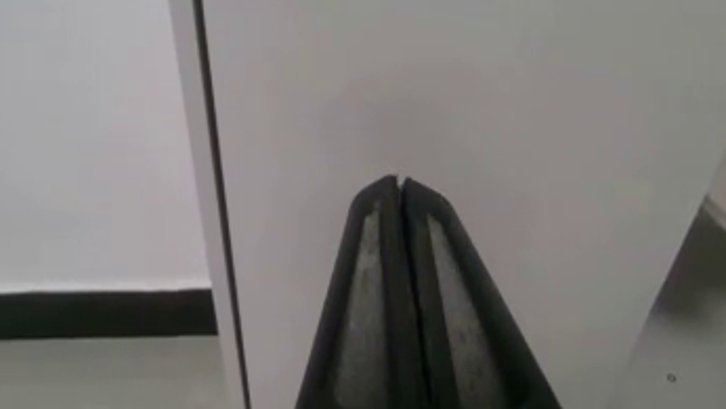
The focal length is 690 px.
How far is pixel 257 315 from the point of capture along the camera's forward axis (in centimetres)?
37.9

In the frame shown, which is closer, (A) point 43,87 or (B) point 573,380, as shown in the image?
(B) point 573,380

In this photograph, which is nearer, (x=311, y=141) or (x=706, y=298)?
(x=311, y=141)

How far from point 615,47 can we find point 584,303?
165 millimetres

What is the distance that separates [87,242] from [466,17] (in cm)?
56.6

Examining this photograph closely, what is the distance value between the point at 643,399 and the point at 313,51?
0.49m

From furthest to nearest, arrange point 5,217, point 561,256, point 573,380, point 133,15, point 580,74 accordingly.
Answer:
point 5,217
point 133,15
point 573,380
point 561,256
point 580,74

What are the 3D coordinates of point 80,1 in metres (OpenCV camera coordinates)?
(-0.233, -0.167, 0.566)

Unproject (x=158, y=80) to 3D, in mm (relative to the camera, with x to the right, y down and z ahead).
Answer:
(-184, -110, 615)

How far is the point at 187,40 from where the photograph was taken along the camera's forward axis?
0.27m

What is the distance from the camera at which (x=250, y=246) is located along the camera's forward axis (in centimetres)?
34.6

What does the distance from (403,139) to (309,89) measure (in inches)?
2.01

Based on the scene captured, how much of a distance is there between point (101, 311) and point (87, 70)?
29.7cm

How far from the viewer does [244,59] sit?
28.4 centimetres

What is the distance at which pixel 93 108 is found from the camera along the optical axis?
62.9 cm

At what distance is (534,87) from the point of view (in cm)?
31.0

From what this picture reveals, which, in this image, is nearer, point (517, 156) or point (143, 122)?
point (517, 156)

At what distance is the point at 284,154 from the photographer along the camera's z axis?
0.32m

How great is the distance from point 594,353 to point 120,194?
0.48m

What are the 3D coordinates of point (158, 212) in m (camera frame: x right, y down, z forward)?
(-0.213, 0.009, 0.707)

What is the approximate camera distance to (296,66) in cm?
28.8

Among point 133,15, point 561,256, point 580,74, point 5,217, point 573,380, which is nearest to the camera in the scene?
point 580,74

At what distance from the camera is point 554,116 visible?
1.053 feet
